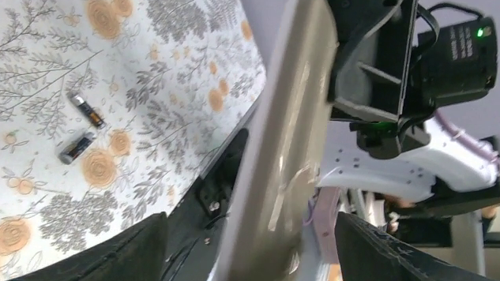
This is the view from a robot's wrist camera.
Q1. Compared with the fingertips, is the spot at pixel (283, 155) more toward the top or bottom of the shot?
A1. top

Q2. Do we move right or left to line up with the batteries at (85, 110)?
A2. left

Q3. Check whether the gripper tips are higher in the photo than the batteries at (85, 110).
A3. no

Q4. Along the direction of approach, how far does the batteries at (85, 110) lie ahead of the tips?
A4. roughly 19.5 centimetres

